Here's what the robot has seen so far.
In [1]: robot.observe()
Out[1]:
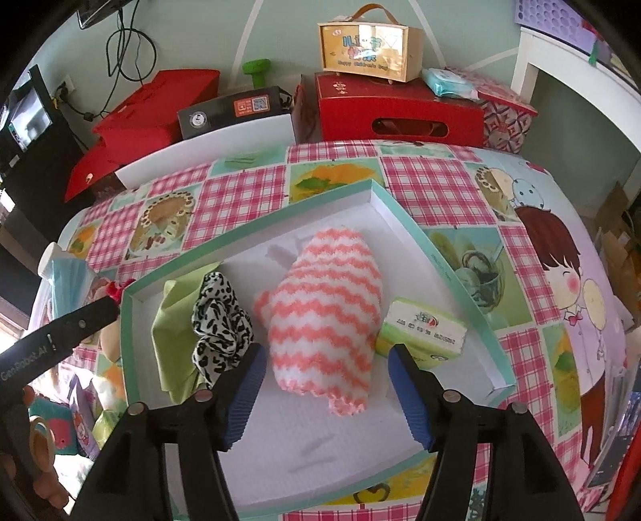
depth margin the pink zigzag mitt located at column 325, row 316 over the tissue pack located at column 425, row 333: 25 mm
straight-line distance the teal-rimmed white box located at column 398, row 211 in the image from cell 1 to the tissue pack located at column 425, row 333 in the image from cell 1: 134 mm
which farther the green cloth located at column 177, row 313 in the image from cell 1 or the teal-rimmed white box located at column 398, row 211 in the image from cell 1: the teal-rimmed white box
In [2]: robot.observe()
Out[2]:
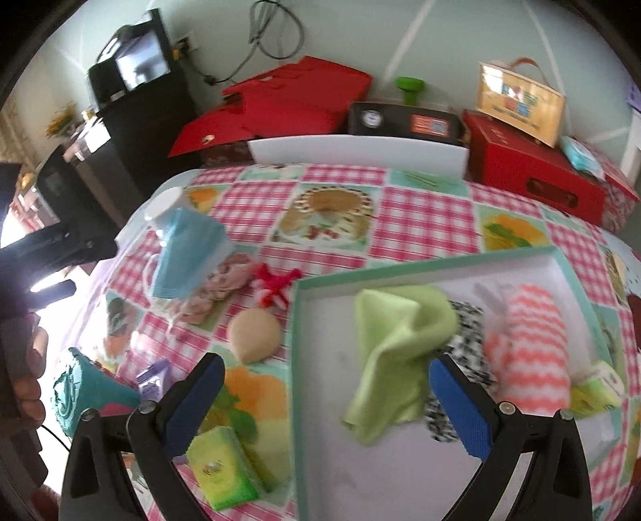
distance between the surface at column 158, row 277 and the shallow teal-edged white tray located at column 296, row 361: 154 mm
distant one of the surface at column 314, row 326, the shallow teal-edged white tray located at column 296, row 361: the surface at column 314, row 326
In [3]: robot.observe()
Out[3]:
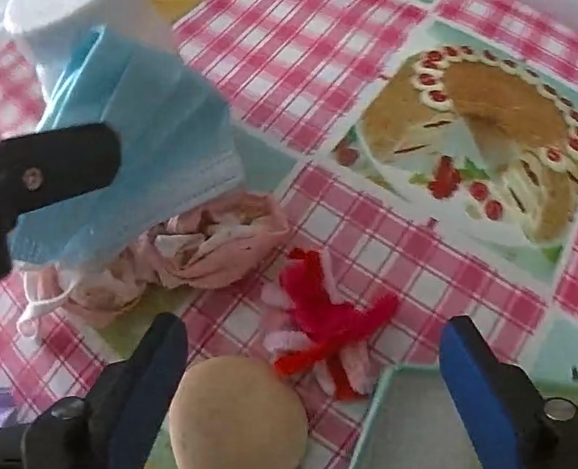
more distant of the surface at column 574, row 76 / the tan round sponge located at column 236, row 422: the surface at column 574, row 76
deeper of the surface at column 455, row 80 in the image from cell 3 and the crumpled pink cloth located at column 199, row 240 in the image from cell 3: the surface at column 455, row 80 in the image from cell 3
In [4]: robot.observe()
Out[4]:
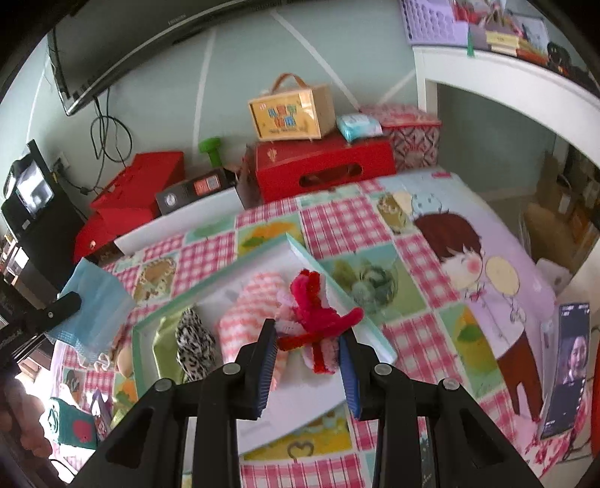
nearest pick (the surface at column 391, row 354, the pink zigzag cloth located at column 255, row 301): the surface at column 391, row 354
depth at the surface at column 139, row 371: 239 mm
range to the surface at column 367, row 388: 69 mm
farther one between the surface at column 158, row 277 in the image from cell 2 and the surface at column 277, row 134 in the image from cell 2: the surface at column 277, row 134 in the image from cell 2
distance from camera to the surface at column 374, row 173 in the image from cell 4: 511 mm
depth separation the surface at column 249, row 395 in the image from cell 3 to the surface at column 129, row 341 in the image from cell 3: 27 mm
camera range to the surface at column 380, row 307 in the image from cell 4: 263 mm
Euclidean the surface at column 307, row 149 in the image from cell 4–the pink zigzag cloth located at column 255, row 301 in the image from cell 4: 415 mm
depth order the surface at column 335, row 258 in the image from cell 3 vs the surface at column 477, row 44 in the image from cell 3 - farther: the surface at column 477, row 44 in the image from cell 3
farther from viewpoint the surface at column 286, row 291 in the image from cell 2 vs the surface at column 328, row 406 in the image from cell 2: the surface at column 286, row 291 in the image from cell 2
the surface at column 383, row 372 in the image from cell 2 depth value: 148 mm
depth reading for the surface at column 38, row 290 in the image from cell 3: 163 mm
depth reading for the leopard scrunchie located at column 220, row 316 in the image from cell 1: 156 mm
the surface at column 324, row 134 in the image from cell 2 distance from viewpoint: 378 mm
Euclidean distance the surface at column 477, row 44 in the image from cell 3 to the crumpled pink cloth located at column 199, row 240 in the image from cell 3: 185 mm
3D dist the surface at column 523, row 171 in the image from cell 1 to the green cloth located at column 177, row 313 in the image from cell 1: 498 mm
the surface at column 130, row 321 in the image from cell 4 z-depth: 334 mm
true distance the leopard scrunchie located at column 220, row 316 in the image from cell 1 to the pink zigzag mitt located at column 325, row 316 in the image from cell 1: 71 mm
